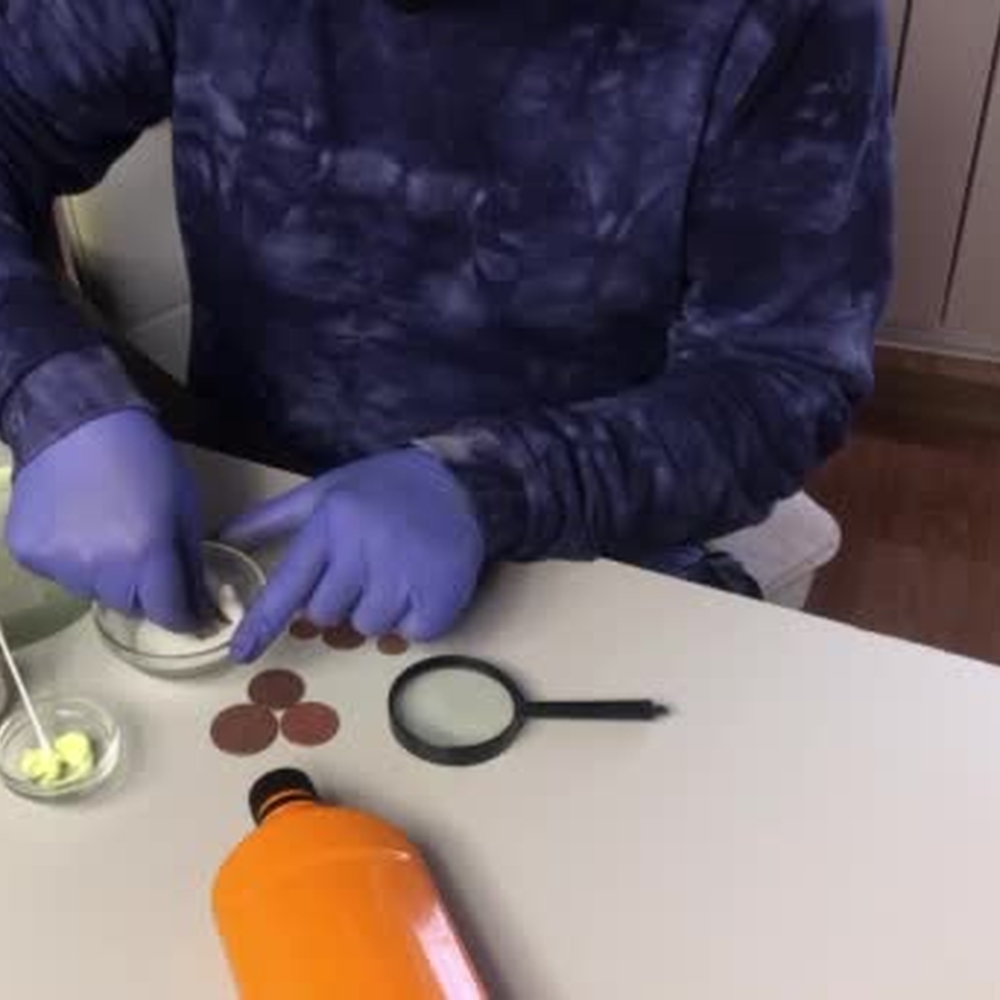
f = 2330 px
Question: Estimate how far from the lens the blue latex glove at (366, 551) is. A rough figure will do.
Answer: approximately 1.3 metres

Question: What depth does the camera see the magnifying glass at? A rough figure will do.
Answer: approximately 1.3 metres

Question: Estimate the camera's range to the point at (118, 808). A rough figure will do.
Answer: approximately 1.3 metres

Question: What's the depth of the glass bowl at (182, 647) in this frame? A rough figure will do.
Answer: approximately 1.4 metres

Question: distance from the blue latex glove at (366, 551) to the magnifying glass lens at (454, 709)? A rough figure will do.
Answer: approximately 0.1 metres

